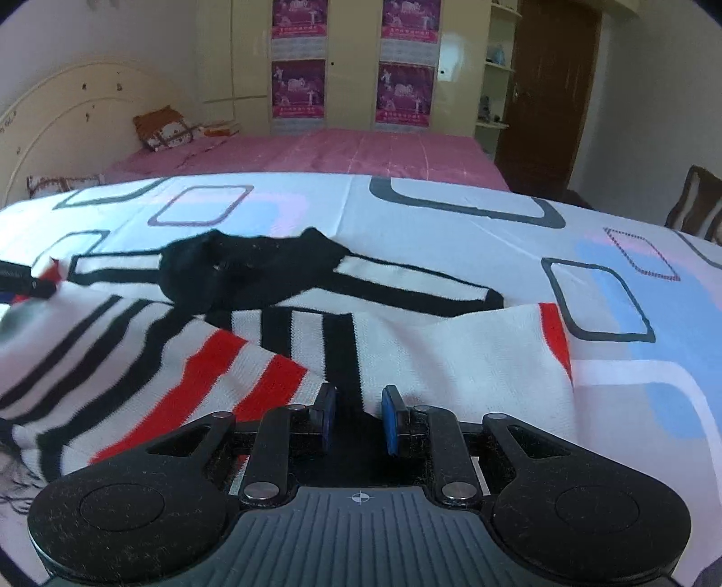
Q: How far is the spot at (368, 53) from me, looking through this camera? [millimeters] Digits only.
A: 1764
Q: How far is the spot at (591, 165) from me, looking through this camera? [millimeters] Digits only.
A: 2355
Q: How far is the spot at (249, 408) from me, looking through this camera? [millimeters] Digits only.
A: 146
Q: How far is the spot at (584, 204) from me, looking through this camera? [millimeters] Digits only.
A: 2485
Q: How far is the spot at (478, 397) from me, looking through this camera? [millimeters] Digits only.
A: 164
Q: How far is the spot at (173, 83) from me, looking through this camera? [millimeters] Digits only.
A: 1564
